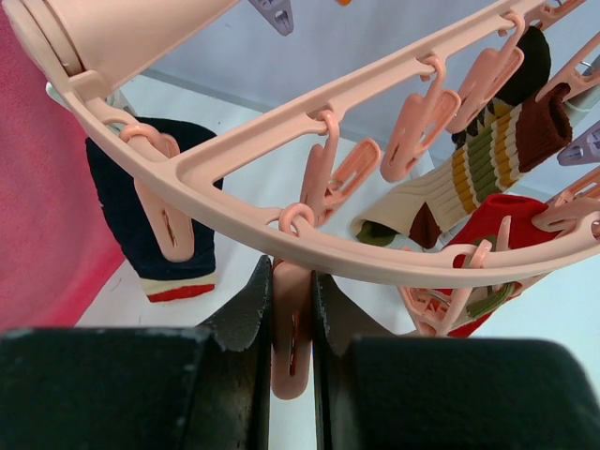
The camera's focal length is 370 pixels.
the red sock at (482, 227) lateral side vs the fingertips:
Right
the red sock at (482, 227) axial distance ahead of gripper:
3.0 inches
